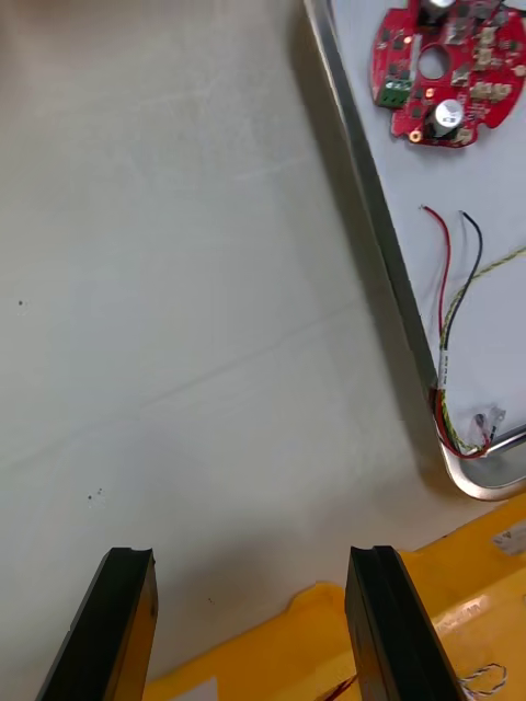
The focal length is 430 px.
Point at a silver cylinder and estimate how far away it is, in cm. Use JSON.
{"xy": [444, 117], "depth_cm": 23.6}
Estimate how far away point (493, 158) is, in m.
0.273
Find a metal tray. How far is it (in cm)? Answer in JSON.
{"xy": [504, 471], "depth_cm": 29.6}
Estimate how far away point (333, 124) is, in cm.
25.5
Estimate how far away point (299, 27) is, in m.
0.244
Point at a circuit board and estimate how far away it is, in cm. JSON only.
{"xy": [484, 55], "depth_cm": 24.0}
